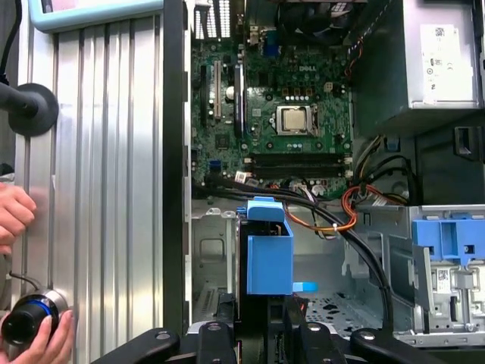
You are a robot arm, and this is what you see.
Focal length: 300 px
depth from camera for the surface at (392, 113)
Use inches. I'd say 13.8 inches.
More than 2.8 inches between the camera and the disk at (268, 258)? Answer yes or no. Yes.
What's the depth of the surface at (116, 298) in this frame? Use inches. It's 17.6 inches away.
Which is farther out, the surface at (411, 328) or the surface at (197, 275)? The surface at (197, 275) is deeper.
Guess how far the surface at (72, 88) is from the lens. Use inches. 18.4 inches.
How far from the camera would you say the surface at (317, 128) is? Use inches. I'd say 17.8 inches.
